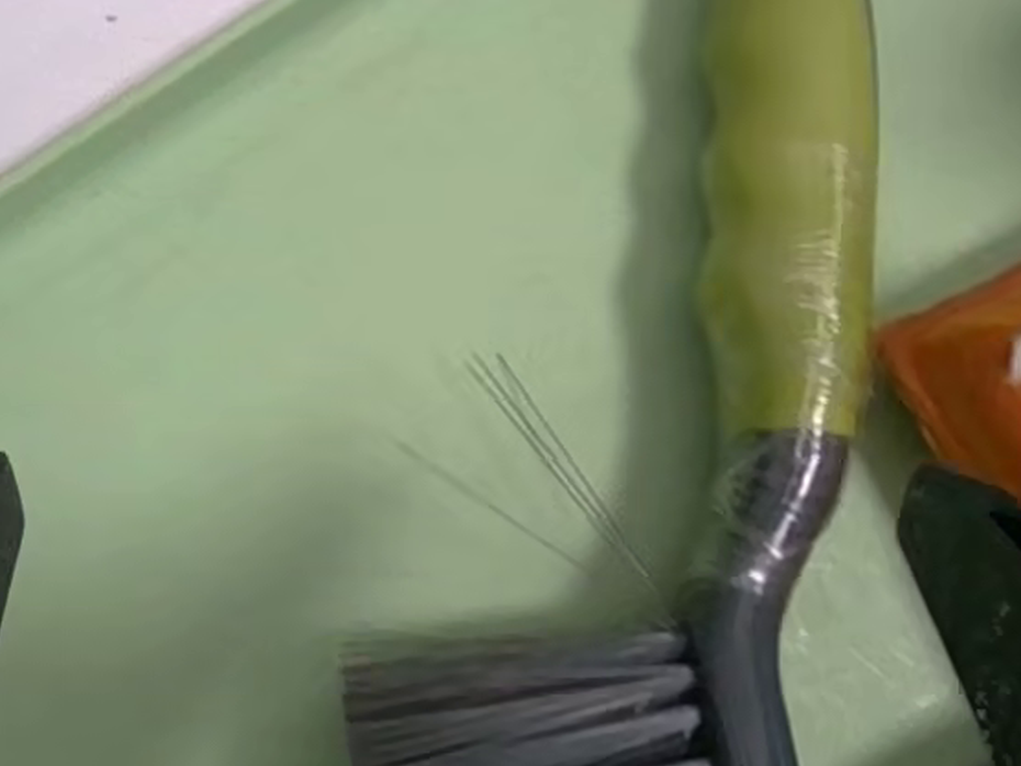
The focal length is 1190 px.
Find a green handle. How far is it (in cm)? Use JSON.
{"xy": [790, 48], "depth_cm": 20.1}
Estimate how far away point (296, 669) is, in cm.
22.1
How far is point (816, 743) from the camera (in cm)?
22.6
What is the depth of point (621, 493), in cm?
22.4
